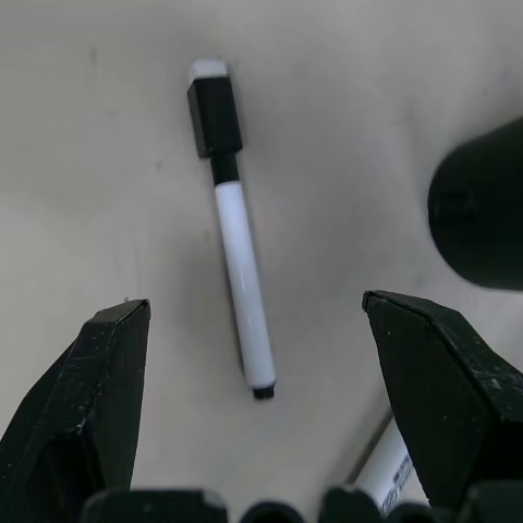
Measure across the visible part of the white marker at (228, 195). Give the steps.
True size ≈ 13.0 cm
Endpoints: (204, 60), (264, 398)
Size in the image = sqrt((264 - 204)^2 + (398 - 60)^2) = 343 px
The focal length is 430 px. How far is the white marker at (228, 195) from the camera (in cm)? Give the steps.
Depth = focal length * true size / size in the image = 430 * 13.0 / 343 = 16.3 cm
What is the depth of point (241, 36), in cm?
16.8
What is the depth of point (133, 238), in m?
0.16
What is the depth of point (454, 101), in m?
0.20
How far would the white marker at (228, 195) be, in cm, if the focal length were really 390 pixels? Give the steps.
Depth = focal length * true size / size in the image = 390 * 13.0 / 343 = 14.8 cm
